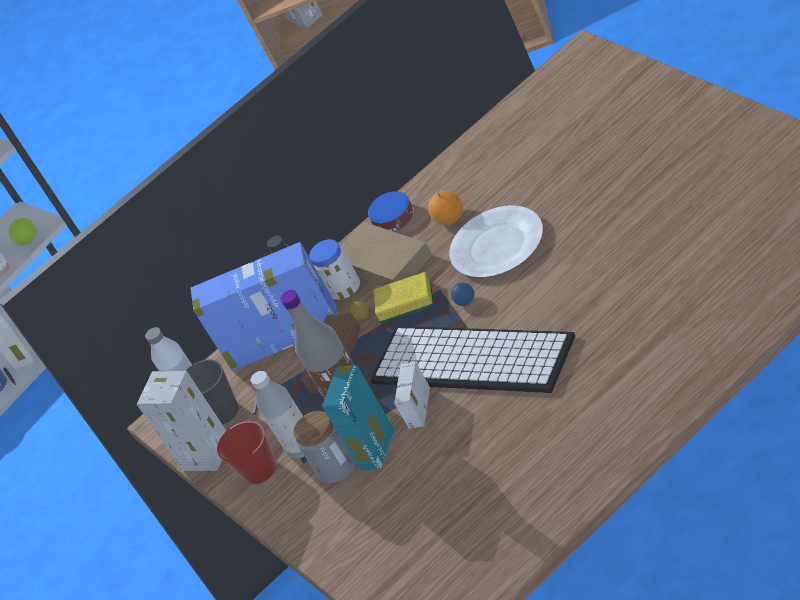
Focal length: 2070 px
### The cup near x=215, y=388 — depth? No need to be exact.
The cup near x=215, y=388 sits about 12 feet away.

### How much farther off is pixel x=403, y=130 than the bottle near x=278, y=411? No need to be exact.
By about 3 feet.

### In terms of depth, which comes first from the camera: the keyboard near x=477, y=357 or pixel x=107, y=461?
The keyboard near x=477, y=357, by the look of it.

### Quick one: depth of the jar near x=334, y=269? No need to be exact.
Depth: 13 feet.

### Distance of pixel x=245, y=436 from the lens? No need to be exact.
Looks like 12 feet.

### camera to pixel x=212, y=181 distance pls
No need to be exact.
I'd say 14 feet.

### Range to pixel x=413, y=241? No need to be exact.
That's 13 feet.

